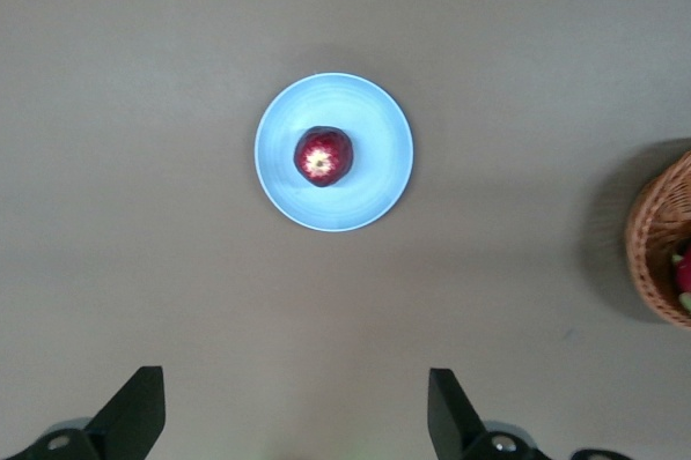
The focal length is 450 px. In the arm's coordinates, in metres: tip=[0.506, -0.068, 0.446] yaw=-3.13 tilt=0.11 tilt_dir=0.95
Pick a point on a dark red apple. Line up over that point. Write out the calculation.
Dark red apple: at (324, 154)
Going straight down, the gripper lands at: (337, 214)
Gap right in the picture ≈ -0.011 m
Gap up in the picture ≈ 0.081 m
Picture right, in the arm's axes = (cos(yaw), sin(yaw)) = (cos(-3.13), sin(-3.13)) = (-1.000, -0.012)
Picture up, in the arm's axes = (-sin(yaw), cos(yaw)) = (0.012, -1.000)
Move = gap right × picture right + gap up × picture up = -0.011 × (-1.000, -0.012) + 0.081 × (0.012, -1.000) = (0.012, -0.081) m
New position = tip + move = (0.506, -0.068) + (0.012, -0.081) = (0.518, -0.149) m
Distance to move = √(0.012² + (-0.081)²) = 0.082 m
Lined up already (within 0.02 m)? 0.082 ≥ 0.02, so no
